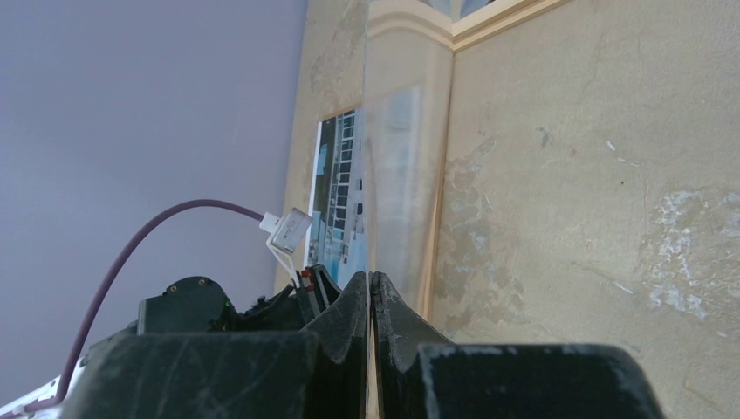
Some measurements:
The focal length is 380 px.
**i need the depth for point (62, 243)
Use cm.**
About 65.3 centimetres

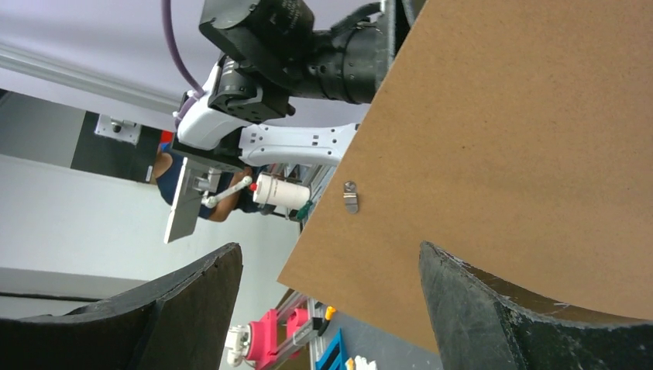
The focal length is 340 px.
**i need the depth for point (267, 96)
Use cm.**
About 30.2 centimetres

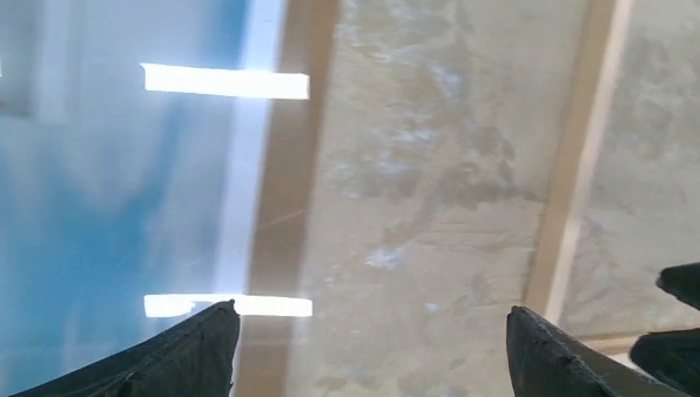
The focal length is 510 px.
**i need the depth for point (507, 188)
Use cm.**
About 30.8 centimetres

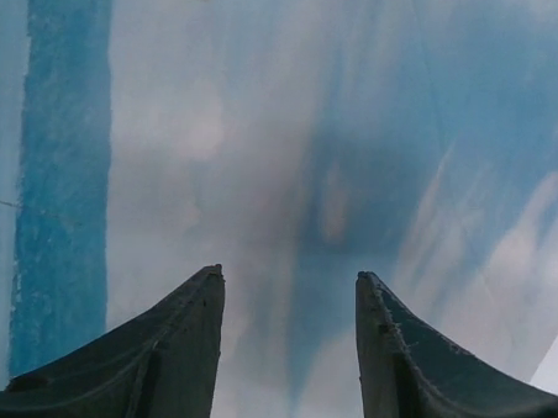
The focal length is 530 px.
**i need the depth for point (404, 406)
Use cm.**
About 6.9 centimetres

